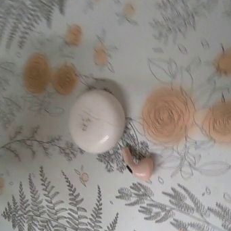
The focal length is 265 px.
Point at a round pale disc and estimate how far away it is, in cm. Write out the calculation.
Position in the image: (97, 121)
Endpoints: (77, 145), (115, 97)
Apparent span = √((115 - 77)² + (145 - 97)²) = 61 px
Actual span ≈ 4.8 cm
Distance from the camera = focal length × actual span / apparent span = 265 × 4.8 / 61 = 20.9 cm
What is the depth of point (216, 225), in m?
0.173
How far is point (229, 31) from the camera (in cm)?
16.6
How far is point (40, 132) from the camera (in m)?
0.261
